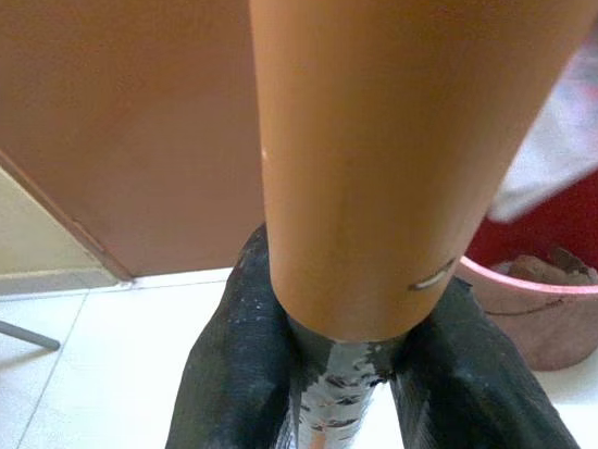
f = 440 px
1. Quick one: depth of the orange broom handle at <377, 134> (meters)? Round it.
0.05
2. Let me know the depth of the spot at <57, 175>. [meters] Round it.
0.85
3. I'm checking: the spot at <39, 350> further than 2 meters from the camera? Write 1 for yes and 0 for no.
0
